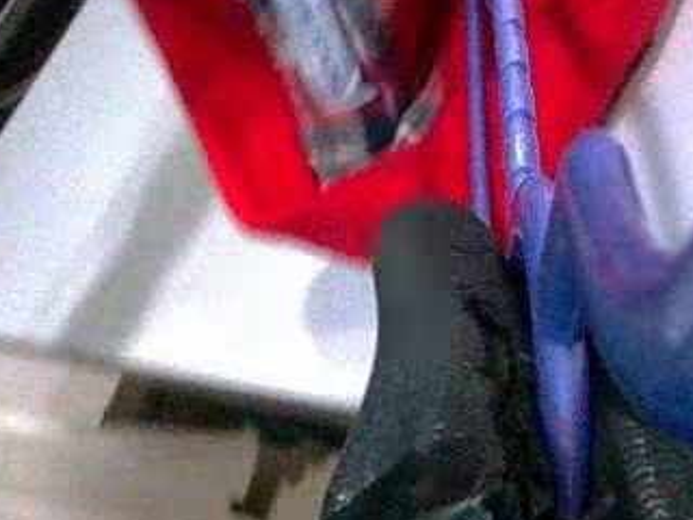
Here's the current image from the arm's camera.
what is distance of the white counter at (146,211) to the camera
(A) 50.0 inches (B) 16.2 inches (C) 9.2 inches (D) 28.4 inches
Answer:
B
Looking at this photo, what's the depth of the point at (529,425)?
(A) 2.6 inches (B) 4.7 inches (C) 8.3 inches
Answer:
A
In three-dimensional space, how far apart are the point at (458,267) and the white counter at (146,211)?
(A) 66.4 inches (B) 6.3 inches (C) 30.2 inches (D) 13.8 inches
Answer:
D
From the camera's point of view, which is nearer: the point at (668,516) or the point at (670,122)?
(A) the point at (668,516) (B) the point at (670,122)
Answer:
A
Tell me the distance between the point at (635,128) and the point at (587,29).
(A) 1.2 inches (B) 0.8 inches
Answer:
A
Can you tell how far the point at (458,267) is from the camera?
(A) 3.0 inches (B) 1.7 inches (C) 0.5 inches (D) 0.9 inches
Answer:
A
